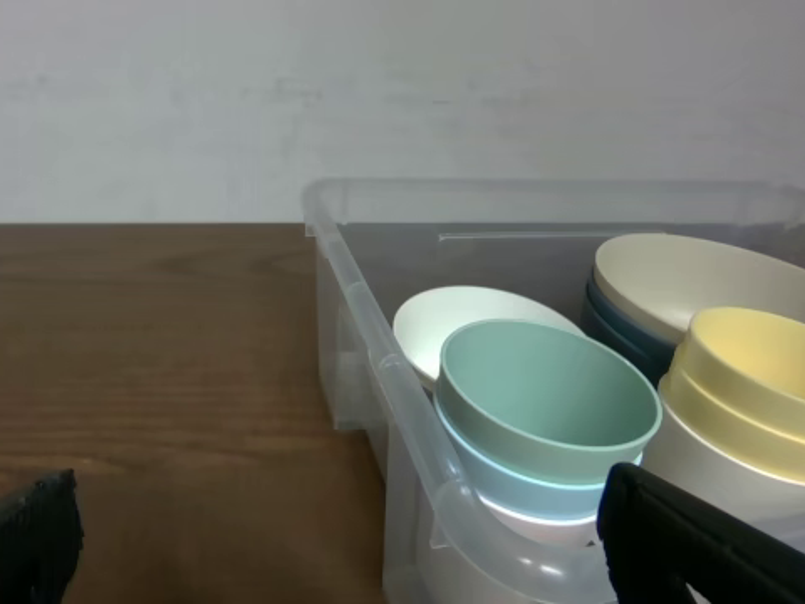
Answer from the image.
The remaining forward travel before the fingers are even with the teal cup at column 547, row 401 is 4.6 inches.
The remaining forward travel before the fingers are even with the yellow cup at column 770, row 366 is 5.7 inches.
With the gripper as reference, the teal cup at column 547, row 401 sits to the right.
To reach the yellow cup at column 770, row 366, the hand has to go right.
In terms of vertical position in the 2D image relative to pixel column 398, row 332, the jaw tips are further down.
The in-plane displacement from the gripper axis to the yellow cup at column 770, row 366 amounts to 8.2 inches to the right and 2.6 inches down.
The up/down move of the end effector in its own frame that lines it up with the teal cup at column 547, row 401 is 2.6 inches down.
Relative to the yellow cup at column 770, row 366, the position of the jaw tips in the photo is lower.
